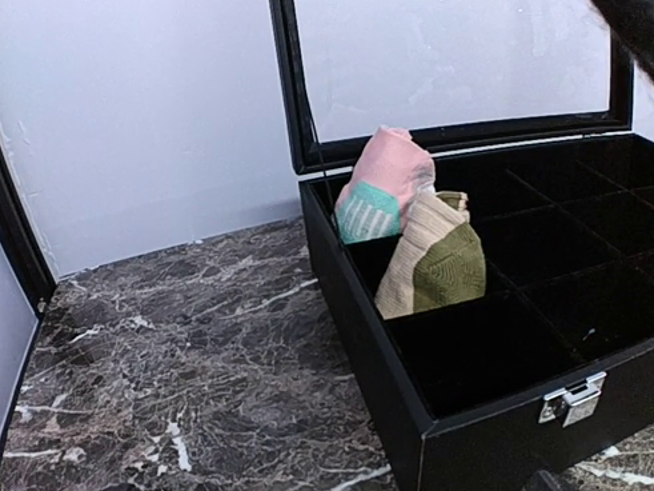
[INFO] range to the desk at (183, 375): 29 cm
[INFO] depth reading for the open black box at (474, 439): 15 cm
[INFO] the point at (123, 324) depth: 34 cm
[INFO] straight-line distance the point at (502, 87) to the point at (221, 138): 33 cm
[INFO] lens-to-point at (364, 210) distance: 29 cm
[INFO] lens-to-pink sock at (384, 180) distance: 29 cm
